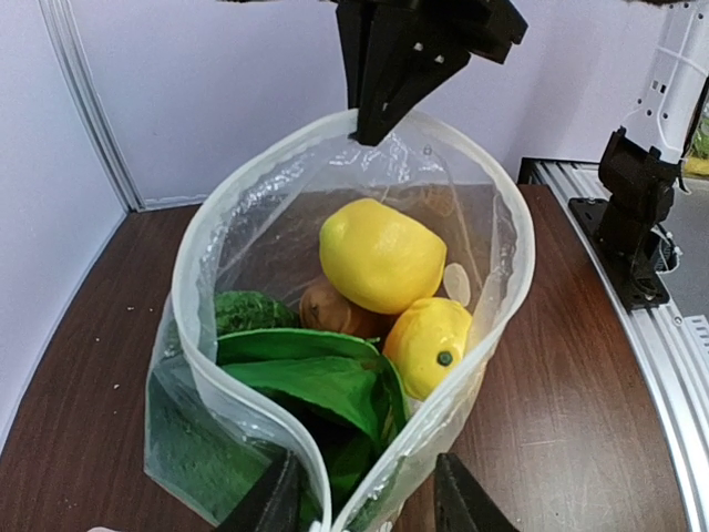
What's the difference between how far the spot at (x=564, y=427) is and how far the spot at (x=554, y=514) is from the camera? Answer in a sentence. The spot at (x=564, y=427) is more remote from the camera than the spot at (x=554, y=514) by 4.9cm.
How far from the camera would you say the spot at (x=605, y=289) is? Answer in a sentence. The spot at (x=605, y=289) is at a depth of 36.5cm.
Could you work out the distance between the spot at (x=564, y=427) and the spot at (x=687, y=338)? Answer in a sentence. The spot at (x=687, y=338) lies at a distance from the spot at (x=564, y=427) of about 20.0cm.
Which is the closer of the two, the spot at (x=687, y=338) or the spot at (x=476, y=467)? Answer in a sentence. Comparing the spot at (x=687, y=338) with the spot at (x=476, y=467), the nearer to the camera is the spot at (x=476, y=467).
